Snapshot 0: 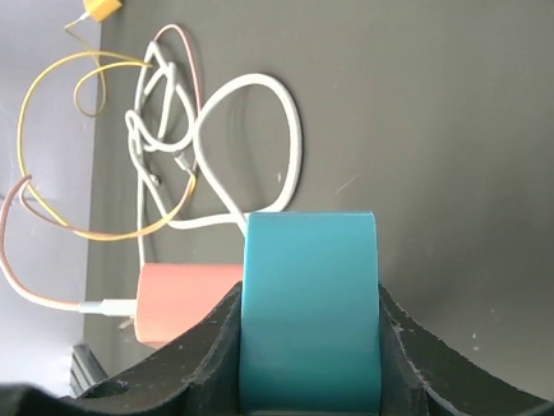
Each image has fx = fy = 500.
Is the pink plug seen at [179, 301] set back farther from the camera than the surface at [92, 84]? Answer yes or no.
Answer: no
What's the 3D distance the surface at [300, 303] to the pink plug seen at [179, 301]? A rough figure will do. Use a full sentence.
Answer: distance from the surface at [300, 303] to the pink plug seen at [179, 301] is roughly 7 centimetres
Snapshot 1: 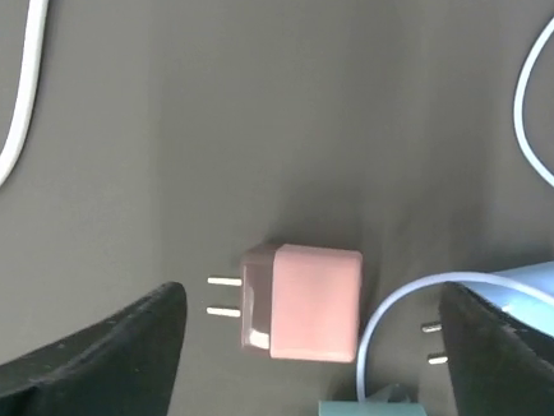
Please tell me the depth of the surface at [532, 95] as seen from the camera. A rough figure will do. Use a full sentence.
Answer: Relative to the camera, the surface at [532, 95] sits at a depth of 18 centimetres.
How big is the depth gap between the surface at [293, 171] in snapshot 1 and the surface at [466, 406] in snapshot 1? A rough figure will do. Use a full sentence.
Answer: Compared with the surface at [466, 406] in snapshot 1, the surface at [293, 171] in snapshot 1 is farther from the lens by 9 centimetres.
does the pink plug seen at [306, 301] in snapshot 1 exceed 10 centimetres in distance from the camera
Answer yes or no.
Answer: yes
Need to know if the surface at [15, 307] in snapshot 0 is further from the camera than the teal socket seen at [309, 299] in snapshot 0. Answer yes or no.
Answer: yes
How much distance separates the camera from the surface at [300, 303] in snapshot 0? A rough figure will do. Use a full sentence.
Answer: Looking through the camera, the surface at [300, 303] in snapshot 0 is about 11 centimetres away.
